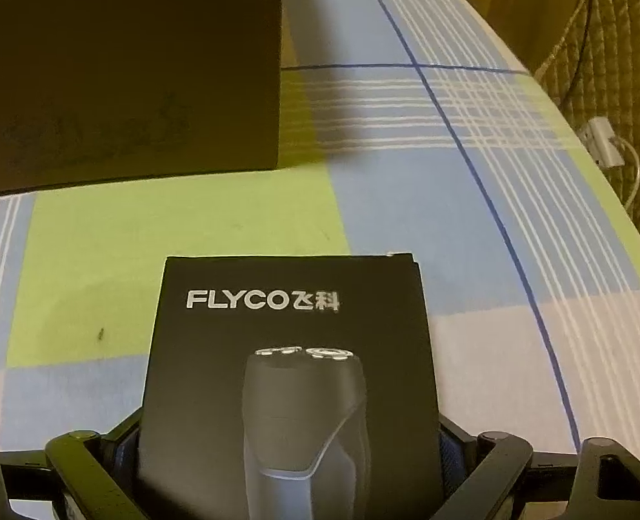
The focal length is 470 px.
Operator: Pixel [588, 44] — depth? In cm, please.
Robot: 65.0 centimetres.
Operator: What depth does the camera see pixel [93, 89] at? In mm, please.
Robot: 169 millimetres.
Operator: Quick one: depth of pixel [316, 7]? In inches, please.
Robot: 12.6 inches.
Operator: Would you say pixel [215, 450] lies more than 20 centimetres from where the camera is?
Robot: No.
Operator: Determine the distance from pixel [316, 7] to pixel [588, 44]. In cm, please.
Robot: 58.1 centimetres.
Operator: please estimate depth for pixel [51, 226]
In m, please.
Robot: 0.200 metres.
